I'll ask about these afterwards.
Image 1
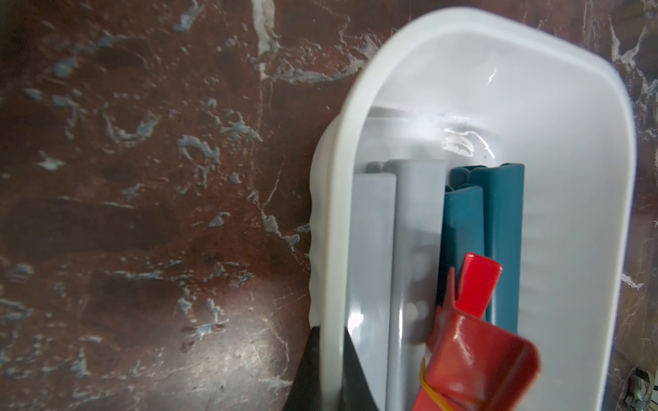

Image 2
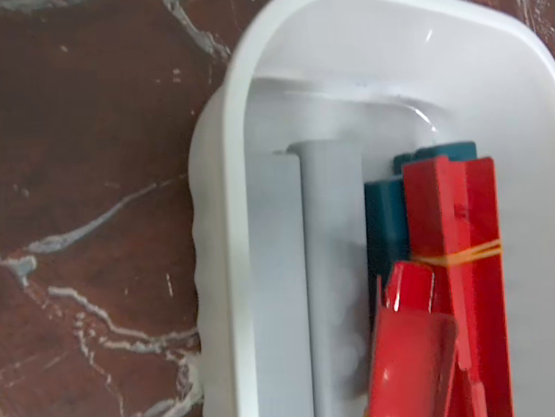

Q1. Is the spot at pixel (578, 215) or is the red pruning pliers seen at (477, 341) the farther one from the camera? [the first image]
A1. That's the spot at pixel (578, 215).

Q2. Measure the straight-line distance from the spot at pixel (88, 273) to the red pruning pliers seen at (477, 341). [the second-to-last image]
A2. Somewhere around 15.5 centimeters.

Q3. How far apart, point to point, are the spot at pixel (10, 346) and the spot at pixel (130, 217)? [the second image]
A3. Looks like 5.4 centimeters.

